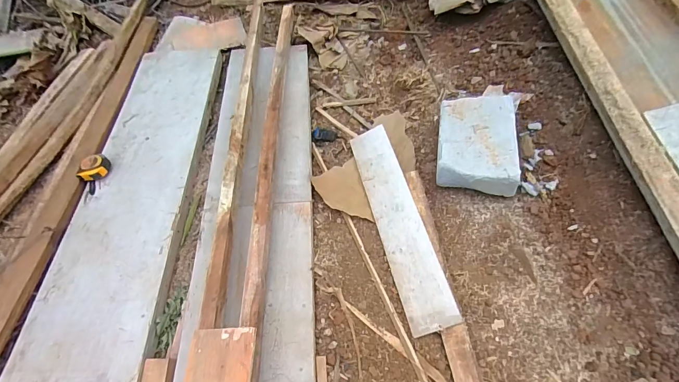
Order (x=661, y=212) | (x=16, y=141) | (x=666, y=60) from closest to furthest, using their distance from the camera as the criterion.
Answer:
(x=661, y=212) < (x=666, y=60) < (x=16, y=141)

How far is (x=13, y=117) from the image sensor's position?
127.8cm

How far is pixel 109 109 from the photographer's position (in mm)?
1229

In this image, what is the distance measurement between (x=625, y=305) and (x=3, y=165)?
169.8 centimetres

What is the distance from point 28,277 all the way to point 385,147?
0.981m

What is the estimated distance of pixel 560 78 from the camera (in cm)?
106.8

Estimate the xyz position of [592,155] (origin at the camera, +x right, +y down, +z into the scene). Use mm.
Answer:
(657, -93, 920)

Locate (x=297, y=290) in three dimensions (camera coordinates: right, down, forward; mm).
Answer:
(-100, 237, 840)

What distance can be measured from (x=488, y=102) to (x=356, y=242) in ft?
1.731

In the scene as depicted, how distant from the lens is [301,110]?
1160mm

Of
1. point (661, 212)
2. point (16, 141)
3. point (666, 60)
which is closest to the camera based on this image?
point (661, 212)

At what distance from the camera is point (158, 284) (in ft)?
2.807

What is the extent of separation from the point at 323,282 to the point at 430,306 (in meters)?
0.258

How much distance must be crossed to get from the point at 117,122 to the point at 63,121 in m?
0.196

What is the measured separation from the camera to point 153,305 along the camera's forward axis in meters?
0.827

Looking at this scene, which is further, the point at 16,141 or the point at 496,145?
the point at 16,141

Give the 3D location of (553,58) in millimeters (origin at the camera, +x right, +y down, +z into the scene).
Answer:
(676, -420, 1116)

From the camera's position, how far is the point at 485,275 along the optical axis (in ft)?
2.885

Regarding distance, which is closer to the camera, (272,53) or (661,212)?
(661,212)

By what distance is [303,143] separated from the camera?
110.2 cm

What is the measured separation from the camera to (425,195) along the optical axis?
960 mm

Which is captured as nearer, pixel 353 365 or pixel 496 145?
pixel 353 365

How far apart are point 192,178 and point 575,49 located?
112.8cm
